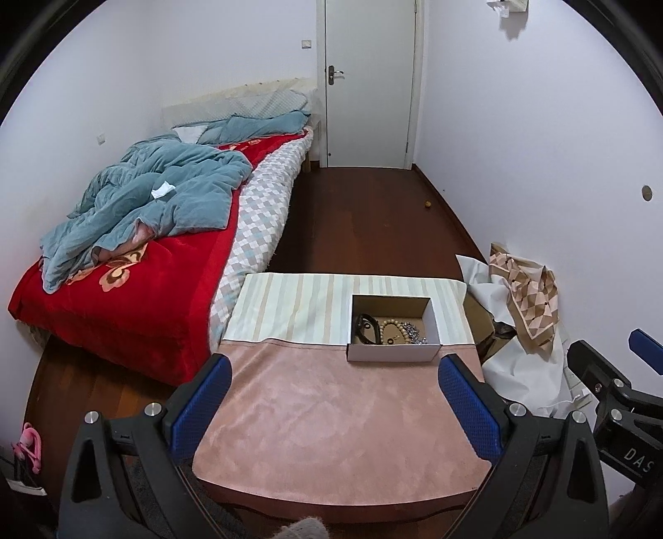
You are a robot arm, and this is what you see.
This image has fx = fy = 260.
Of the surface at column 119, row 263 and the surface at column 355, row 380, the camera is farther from the surface at column 119, row 263.
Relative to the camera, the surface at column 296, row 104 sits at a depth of 176.4 centimeters.
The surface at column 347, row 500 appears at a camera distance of 30.1 centimeters.
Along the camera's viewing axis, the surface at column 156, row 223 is 69.9 centimeters out.
